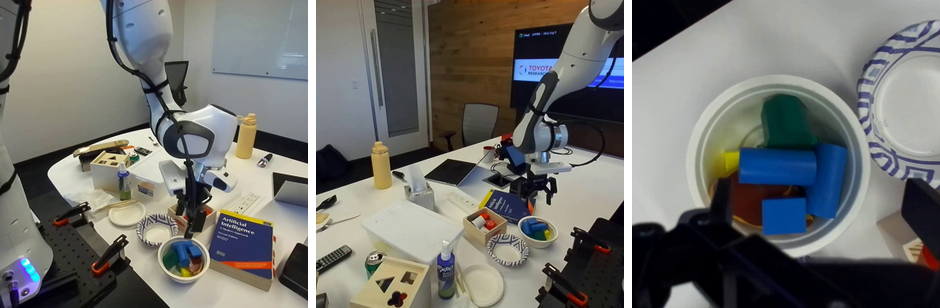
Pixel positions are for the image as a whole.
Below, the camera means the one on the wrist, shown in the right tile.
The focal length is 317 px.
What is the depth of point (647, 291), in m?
0.083
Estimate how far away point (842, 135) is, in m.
0.286
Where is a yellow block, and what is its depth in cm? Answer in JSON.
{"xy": [731, 160], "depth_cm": 29.5}
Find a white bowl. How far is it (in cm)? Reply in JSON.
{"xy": [737, 123], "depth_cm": 29.5}
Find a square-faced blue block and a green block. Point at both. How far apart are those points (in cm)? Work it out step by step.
Square-faced blue block: pixel (783, 215), depth ≈ 27.3 cm
Green block: pixel (786, 122), depth ≈ 27.0 cm
Offset across the image ≈ 8.1 cm
Depth offset = 27.3 - 27.0 = 0.3 cm
Straight-line distance = √(offset across the image² + depth offset²) = √(8.1² + 0.3²) = 8.1 cm
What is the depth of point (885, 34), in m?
0.316
